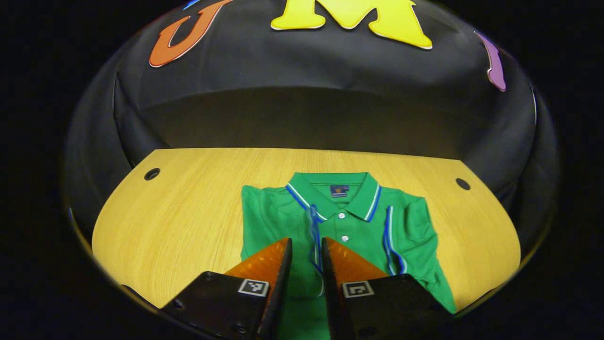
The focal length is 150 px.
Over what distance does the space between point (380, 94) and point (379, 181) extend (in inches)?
7.79

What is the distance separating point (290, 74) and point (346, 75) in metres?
0.102

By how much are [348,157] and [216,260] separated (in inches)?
12.87

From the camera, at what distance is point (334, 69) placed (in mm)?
209

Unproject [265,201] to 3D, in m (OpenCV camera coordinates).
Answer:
(-0.052, 0.049, 0.212)

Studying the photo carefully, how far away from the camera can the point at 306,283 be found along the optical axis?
0.393ft

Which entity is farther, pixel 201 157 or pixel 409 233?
pixel 201 157

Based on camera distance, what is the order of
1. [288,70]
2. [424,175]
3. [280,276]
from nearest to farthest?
[280,276], [288,70], [424,175]

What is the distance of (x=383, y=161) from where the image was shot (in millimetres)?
313

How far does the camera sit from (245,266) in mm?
84

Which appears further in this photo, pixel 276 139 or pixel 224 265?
pixel 276 139

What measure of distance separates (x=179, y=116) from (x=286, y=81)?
0.918 feet

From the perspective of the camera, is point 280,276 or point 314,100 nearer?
point 280,276

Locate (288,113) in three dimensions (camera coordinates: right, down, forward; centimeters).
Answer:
(-2.6, -13.1, 27.9)

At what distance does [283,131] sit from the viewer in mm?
310

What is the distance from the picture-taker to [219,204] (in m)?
0.209

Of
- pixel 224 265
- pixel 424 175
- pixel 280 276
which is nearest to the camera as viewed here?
pixel 280 276

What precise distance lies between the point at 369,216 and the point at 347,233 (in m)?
0.042

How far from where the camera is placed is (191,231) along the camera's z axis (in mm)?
163

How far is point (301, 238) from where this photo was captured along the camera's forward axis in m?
0.168

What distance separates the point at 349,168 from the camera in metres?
0.290

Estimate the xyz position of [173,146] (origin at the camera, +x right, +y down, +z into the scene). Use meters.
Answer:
(-0.379, -0.085, 0.324)

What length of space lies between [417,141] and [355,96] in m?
0.231
